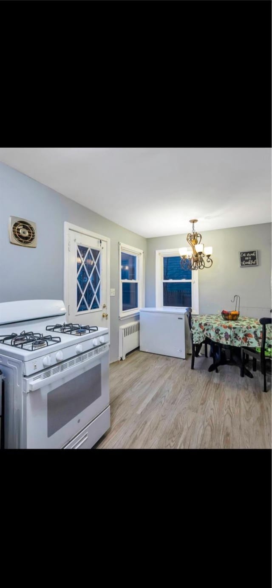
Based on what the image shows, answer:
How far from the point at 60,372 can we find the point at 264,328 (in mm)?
2156

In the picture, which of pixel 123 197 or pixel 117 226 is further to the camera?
pixel 117 226

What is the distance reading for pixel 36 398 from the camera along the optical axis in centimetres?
101

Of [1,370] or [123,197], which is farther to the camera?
[123,197]

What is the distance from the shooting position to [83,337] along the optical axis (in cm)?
133

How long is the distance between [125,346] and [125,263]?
4.65 ft

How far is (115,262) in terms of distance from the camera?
3.11 metres

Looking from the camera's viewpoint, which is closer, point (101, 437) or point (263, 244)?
point (101, 437)

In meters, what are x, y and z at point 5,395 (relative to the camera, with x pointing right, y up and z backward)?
(-0.69, -0.54, -1.04)

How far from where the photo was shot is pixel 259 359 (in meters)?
2.31

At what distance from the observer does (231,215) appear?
2.79 meters

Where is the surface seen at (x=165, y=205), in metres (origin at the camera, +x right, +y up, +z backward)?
(0.35, 1.07, -2.38)

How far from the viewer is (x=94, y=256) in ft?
8.69

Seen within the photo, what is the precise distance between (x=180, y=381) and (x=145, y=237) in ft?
9.01

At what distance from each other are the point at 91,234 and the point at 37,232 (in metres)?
0.79

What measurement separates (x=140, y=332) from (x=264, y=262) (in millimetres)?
2360

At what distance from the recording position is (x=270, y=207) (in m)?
2.61

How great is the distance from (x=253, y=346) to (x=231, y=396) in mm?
649

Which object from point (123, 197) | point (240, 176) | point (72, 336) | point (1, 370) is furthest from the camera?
point (123, 197)

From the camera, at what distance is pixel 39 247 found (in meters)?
1.89

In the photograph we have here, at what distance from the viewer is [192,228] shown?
322 centimetres

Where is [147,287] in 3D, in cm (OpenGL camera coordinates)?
(24, 13, -412)

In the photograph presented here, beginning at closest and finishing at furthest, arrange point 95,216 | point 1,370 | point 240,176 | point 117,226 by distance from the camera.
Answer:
point 1,370 < point 240,176 < point 95,216 < point 117,226
